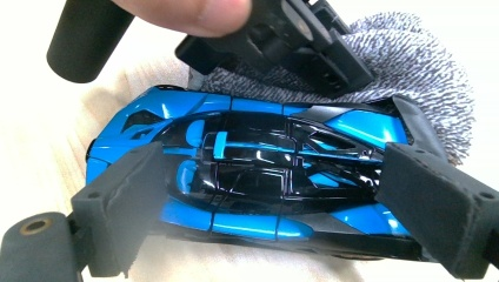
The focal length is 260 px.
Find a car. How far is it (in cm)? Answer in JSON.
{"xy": [272, 173], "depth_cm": 9.3}
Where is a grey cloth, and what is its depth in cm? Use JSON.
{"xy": [418, 73], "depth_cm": 11.5}
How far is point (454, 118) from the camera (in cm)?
11.3
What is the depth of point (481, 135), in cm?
14.4
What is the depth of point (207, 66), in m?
0.111
